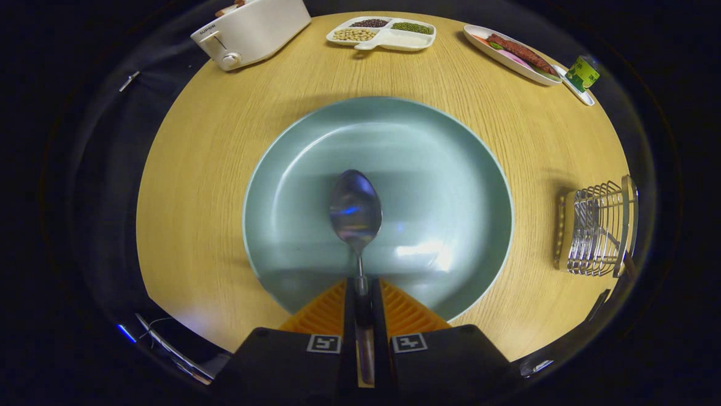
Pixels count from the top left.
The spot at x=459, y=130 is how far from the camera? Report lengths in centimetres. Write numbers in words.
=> Thirteen centimetres
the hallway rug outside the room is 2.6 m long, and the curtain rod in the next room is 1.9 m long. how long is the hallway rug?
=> the hallway rug is 2.6 m long.
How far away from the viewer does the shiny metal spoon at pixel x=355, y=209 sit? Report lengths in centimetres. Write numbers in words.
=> Fourteen centimetres
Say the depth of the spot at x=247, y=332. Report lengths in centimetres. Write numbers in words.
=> Fourteen centimetres
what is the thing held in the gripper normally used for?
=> scooping or stirring food
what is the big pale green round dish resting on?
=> a wooden table
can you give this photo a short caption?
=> gripper holding a spoon over a dish
